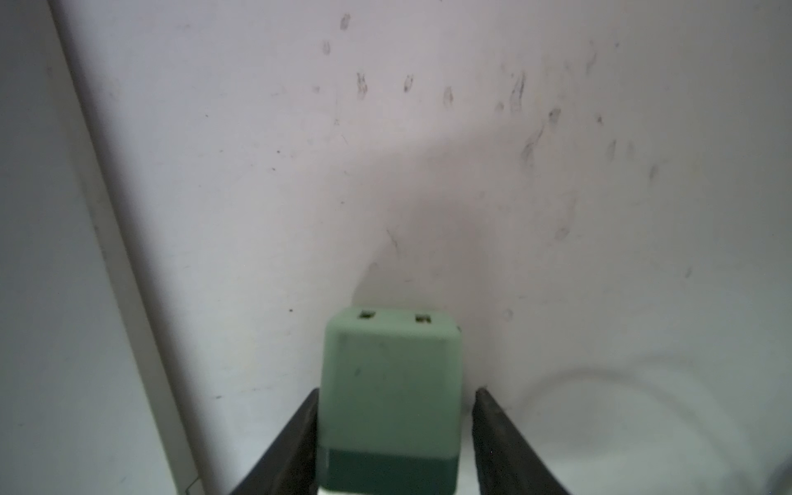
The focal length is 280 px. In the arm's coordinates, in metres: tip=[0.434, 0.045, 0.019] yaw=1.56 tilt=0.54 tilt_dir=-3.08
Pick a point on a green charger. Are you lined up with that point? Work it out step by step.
Green charger: at (402, 458)
Where the gripper would land: (397, 404)
Gap right in the image ≈ 0.003 m
Gap up in the image ≈ -0.001 m
Image right, in the arm's axes = (cos(yaw), sin(yaw)) = (cos(1.56), sin(1.56)) = (0.011, 1.000)
Image up, in the arm's axes = (-sin(yaw), cos(yaw)) = (-1.000, 0.011)
Move = gap right × image right + gap up × image up = 0.003 × (0.011, 1.000) + (-0.001) × (-1.000, 0.011) = (0.001, 0.003) m
Target = tip + move = (0.434, 0.045) + (0.001, 0.003) = (0.435, 0.048) m
Length of the move = √(0.001² + 0.003²) = 0.003 m
Lined up (within 0.02 m)? 0.003 < 0.02, so yes
